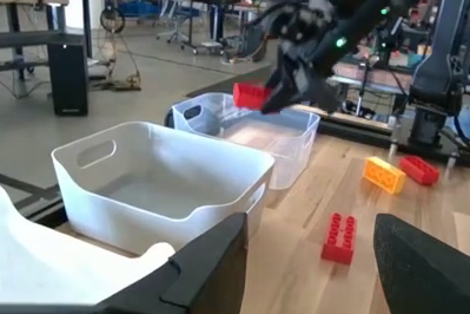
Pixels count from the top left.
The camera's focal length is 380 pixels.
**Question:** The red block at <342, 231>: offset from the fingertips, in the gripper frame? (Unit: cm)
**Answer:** In the gripper's own frame, the offset from the fingertips to the red block at <342, 231> is 5.3 centimeters right, 15.3 centimeters down and 27.1 centimeters forward.

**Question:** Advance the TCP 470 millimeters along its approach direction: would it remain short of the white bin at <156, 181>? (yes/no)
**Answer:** no

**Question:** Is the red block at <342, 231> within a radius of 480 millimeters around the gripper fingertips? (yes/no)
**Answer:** yes

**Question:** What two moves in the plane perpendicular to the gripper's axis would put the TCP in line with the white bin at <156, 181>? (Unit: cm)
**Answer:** Move the gripper 17.2 centimeters left and 12.6 centimeters down.

